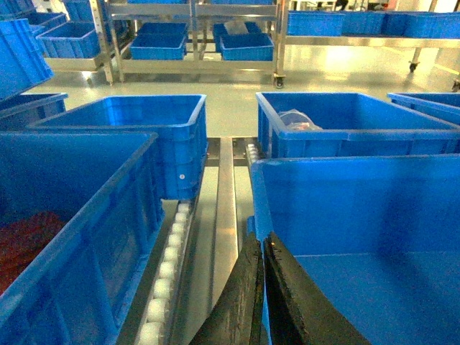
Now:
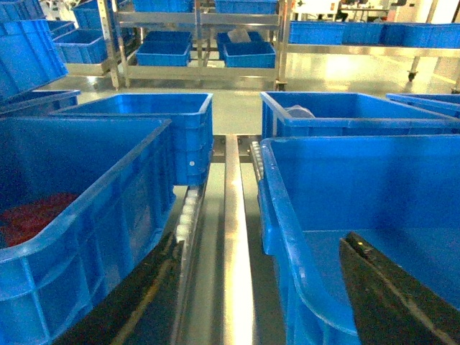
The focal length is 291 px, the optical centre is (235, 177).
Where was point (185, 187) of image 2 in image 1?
[176, 201]
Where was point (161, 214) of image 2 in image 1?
[147, 238]
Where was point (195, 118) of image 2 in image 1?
[185, 129]
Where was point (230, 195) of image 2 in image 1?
[222, 207]
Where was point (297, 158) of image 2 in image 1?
[292, 182]
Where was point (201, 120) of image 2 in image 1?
[191, 131]
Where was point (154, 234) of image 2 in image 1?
[139, 262]
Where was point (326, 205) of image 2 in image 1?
[323, 230]
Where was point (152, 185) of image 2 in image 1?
[136, 211]
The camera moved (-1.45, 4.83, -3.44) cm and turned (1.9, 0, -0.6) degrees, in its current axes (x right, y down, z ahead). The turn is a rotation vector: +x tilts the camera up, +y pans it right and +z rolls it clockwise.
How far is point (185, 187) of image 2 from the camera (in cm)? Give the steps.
In image 1: (176, 201)
Lens distortion: small
With the camera's turn undone = (176, 201) rotated by (-1.9, 0, 0.6) degrees = (176, 210)
Disparity in y = 210 - 187 = 23 px
Pixels from centre = 210 - 177 = 33 px
Depth = (focal length * move down - pixels from centre * move ahead) / disparity = (291 * 4.83 - 33 * (-3.44)) / 23 = (1405.53 - (-113.52)) / 23 = 1519.05 / 23 = 66.0 cm
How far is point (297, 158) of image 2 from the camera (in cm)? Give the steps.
In image 1: (292, 182)
Lens distortion: small
With the camera's turn undone = (292, 182) rotated by (-1.9, 0, 0.6) degrees = (292, 192)
Disparity in y = 192 - 158 = 34 px
Pixels from centre = 192 - 177 = 15 px
Depth = (focal length * move down - pixels from centre * move ahead) / disparity = (291 * 4.83 - 15 * (-3.44)) / 34 = (1405.53 - (-51.6)) / 34 = 1457.13 / 34 = 42.9 cm
